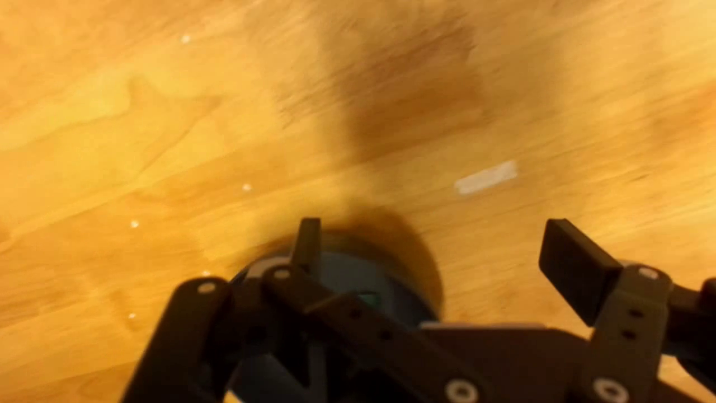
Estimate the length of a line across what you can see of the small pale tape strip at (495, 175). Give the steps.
Actual size ≈ 4.4 cm
Opposite edges: (455, 190), (517, 167)
Size in the image = √((517 - 455)² + (190 - 167)²) = 66 px
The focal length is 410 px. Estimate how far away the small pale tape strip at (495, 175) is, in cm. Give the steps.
Depth = focal length · actual size / size in the image = 410 · 4.4 / 66 = 27.3 cm
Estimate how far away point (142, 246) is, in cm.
34.4
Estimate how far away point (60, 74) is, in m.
0.293
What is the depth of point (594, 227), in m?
0.293
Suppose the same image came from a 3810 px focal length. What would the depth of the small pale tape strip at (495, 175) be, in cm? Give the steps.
Depth = focal length · actual size / size in the image = 3810 · 4.4 / 66 = 254.0 cm
